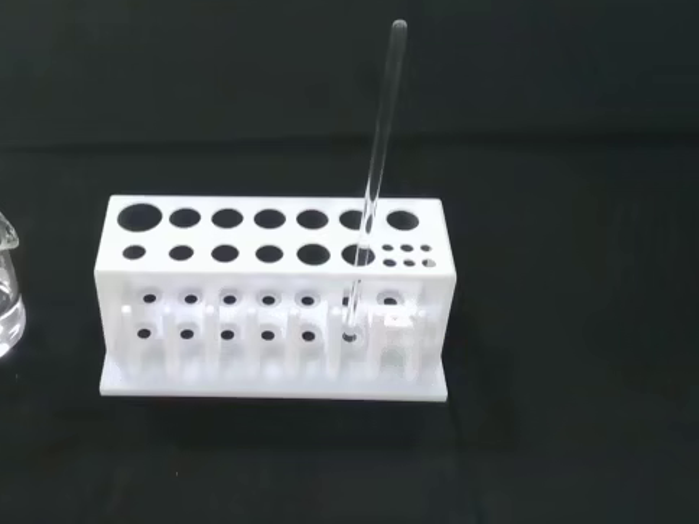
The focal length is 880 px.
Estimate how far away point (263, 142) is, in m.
0.790
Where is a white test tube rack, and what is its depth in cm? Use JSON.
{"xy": [273, 293], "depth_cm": 56.2}
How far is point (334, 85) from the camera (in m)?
0.853
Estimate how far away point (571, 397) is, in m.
0.585
